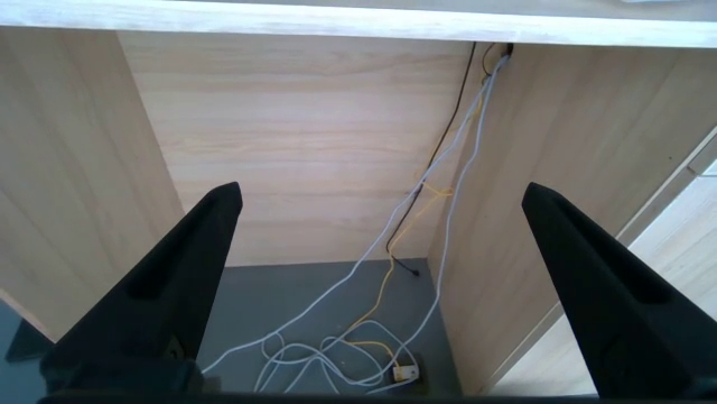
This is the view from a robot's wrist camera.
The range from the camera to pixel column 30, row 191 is 0.499 m.
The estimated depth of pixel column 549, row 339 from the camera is 0.680 m.
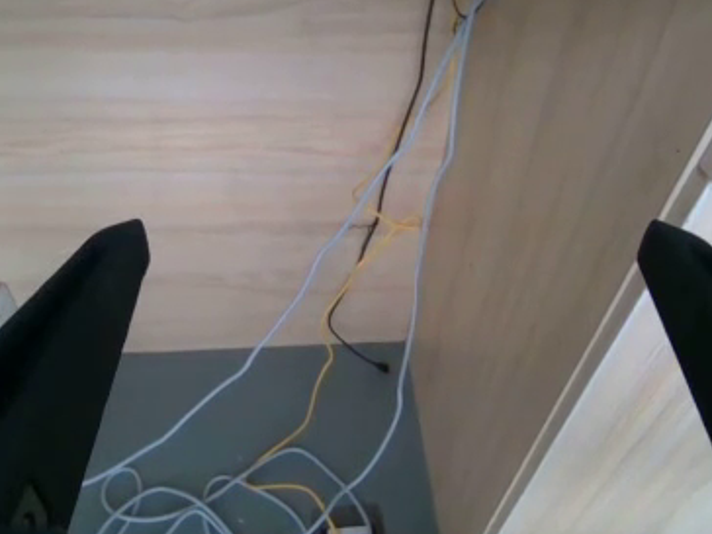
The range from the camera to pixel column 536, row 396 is 0.636 m.
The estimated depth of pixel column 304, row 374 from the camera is 1.216 m.
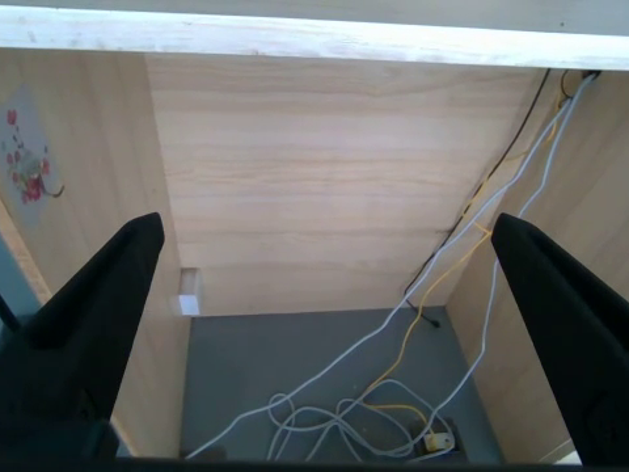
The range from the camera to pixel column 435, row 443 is 1.031 m.
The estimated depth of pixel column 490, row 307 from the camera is 1.068 m.
